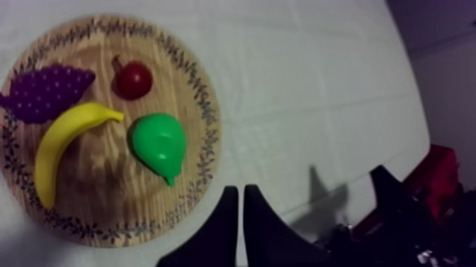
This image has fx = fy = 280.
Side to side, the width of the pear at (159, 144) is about 8.0 centimeters.
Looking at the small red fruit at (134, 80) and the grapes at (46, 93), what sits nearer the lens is the grapes.
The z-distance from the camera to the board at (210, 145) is 40.4 centimeters.
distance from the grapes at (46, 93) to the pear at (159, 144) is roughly 15.4 centimeters
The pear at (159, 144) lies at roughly 31.8 centimeters from the camera.
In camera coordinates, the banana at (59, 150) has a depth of 27.5 centimeters.
